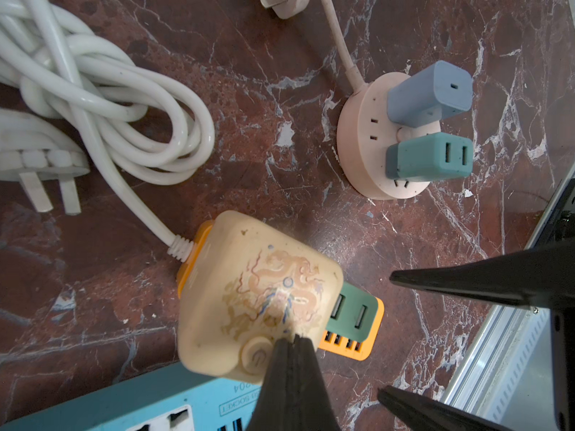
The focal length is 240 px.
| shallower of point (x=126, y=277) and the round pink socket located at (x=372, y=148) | point (x=126, y=277) |
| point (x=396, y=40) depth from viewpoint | 24 cm |
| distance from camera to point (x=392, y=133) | 20 cm |
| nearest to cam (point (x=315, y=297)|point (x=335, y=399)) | point (x=315, y=297) |
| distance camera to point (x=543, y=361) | 38 cm |
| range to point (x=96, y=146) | 12 cm |
